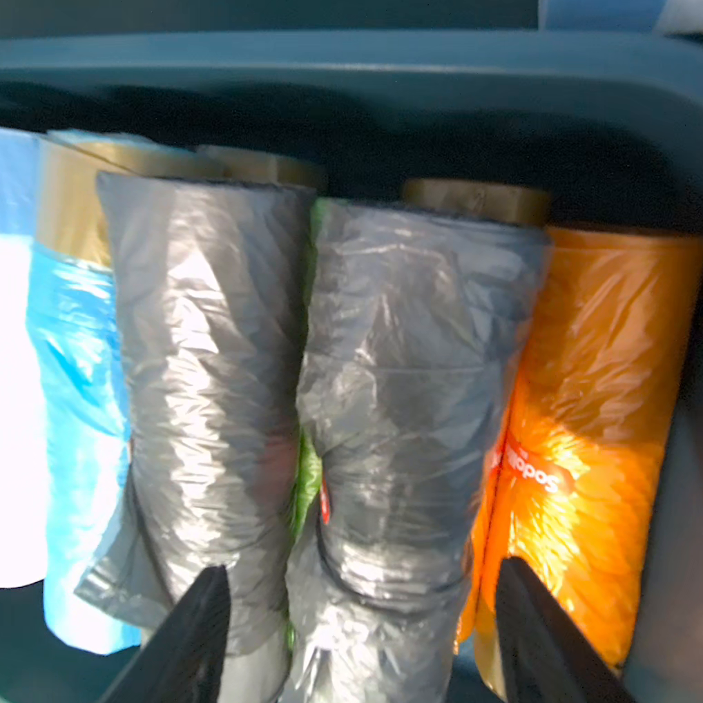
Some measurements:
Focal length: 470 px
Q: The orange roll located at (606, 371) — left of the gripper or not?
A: No
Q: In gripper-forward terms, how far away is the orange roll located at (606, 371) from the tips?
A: 0.045 meters
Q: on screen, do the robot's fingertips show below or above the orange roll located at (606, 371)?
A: Below
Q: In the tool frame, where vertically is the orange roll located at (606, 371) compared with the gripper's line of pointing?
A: Up 0.026 meters
